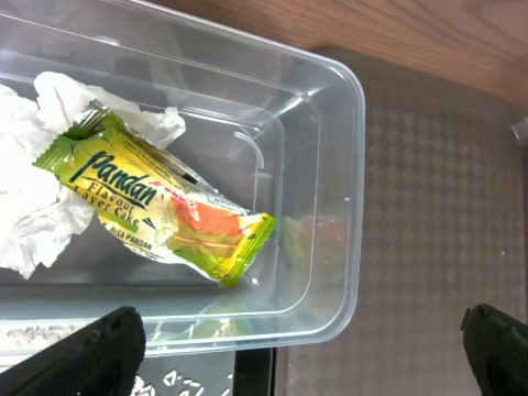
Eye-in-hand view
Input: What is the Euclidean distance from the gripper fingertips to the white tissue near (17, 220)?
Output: 0.164 metres
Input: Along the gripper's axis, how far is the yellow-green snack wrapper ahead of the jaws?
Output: 0.111 metres
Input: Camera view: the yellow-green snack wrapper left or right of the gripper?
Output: Left
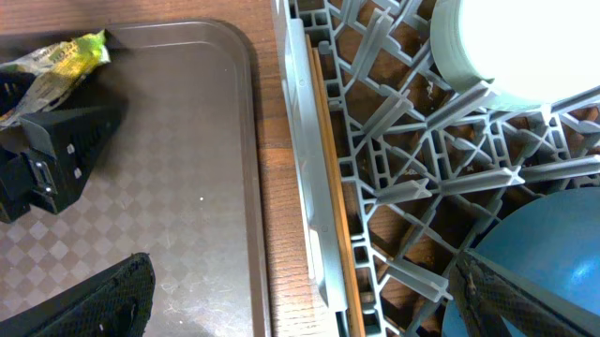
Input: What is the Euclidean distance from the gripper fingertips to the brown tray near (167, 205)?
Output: 0.191 metres
